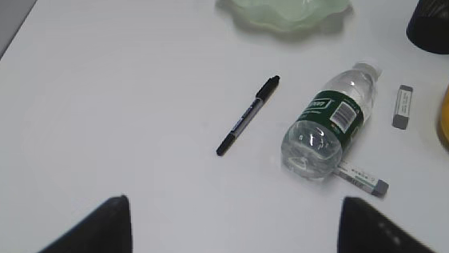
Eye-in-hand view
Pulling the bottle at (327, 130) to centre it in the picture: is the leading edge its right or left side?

Left

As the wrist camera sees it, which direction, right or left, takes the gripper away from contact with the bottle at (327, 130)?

Left

